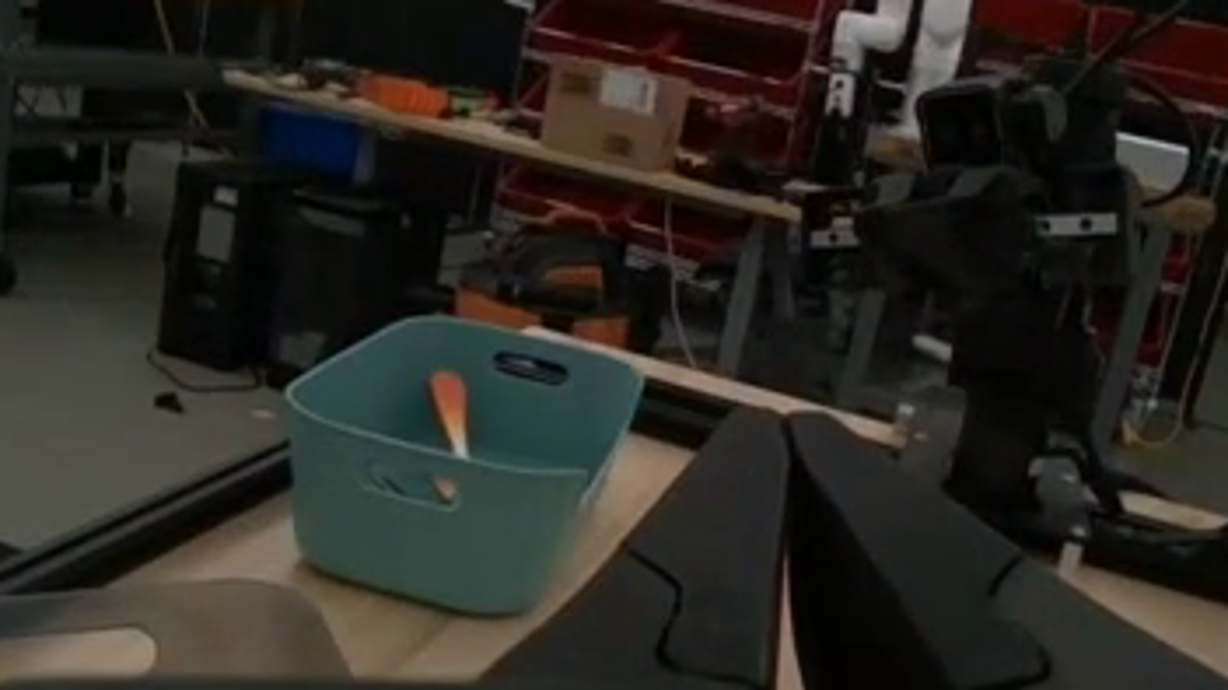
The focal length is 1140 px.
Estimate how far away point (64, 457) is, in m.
2.313
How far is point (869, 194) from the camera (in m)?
0.615
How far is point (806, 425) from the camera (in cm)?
10.1
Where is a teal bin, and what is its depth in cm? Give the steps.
Pixel: (432, 527)
Endpoints: (290, 420), (592, 498)
Span in the image = sqrt((592 - 290)^2 + (498 - 420)^2) = 312 px
Physical span: about 13.4 cm
Distance from the camera = focal length * physical span / span in the image = 1140 * 13.4 / 312 = 49.0 cm
